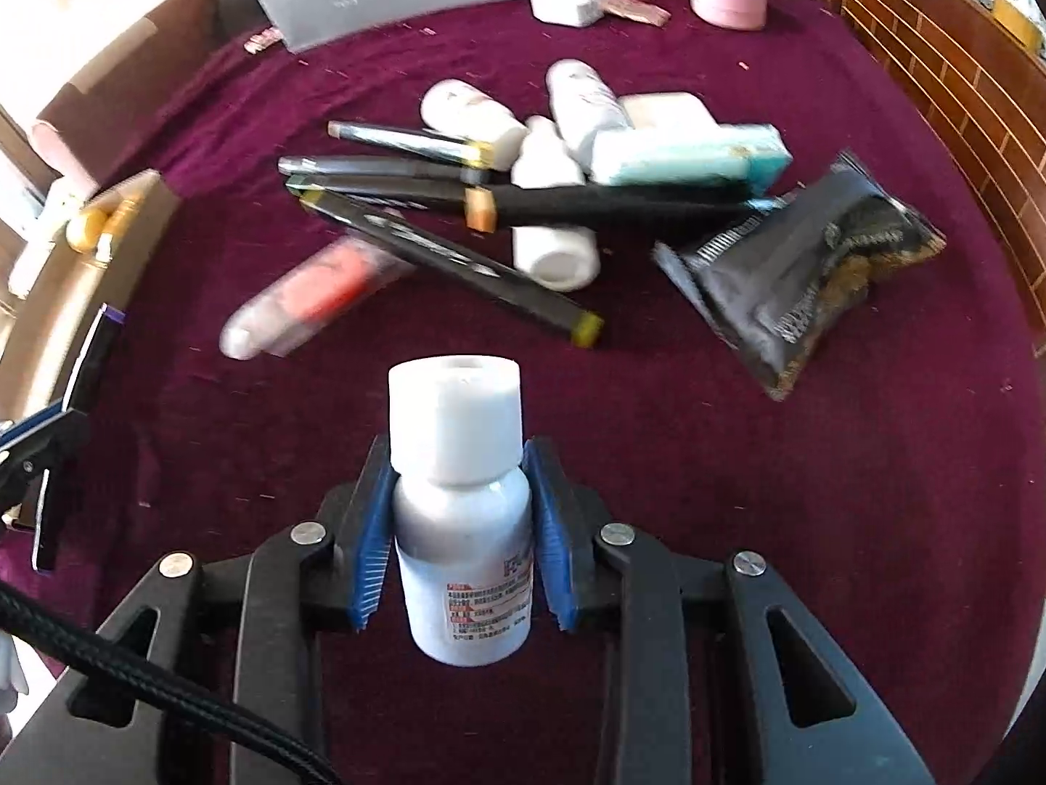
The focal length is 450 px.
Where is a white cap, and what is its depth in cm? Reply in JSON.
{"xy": [455, 410], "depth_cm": 8.3}
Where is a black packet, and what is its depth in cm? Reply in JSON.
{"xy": [770, 282], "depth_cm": 12.6}
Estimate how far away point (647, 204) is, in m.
0.145
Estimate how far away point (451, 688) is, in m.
0.114
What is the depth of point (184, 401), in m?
0.206
